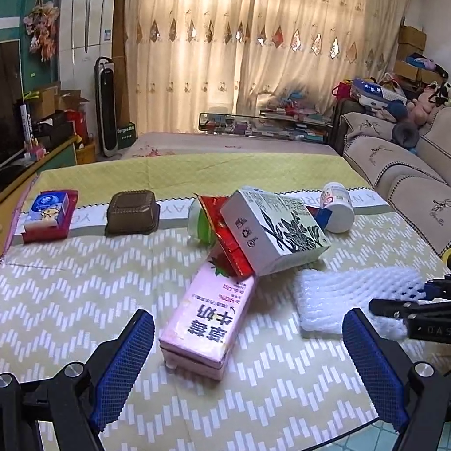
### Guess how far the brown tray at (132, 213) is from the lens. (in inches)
12.1 in

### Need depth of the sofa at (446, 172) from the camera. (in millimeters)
1529 mm

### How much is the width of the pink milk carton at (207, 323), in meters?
0.049 m

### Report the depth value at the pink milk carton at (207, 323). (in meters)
0.194 m

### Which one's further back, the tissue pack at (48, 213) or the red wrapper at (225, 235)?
the tissue pack

